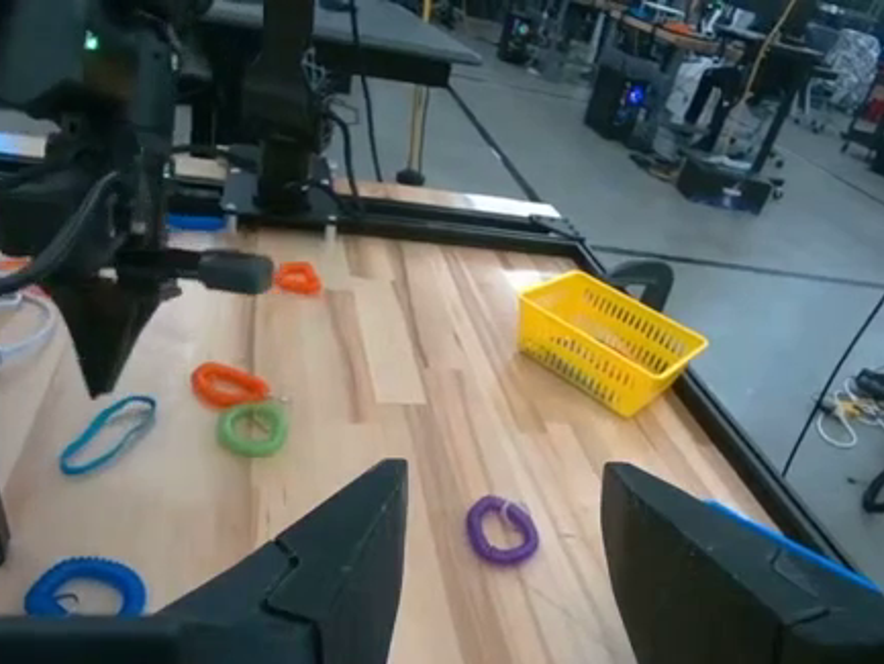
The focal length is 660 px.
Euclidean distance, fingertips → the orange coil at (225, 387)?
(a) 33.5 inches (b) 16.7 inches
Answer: b
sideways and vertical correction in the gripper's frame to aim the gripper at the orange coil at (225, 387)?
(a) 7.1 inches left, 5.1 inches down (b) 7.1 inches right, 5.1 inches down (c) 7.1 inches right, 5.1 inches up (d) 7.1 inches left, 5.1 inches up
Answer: a
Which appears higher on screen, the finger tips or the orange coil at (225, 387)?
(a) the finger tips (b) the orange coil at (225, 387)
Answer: b
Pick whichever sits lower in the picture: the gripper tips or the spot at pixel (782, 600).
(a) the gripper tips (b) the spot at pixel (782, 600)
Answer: b
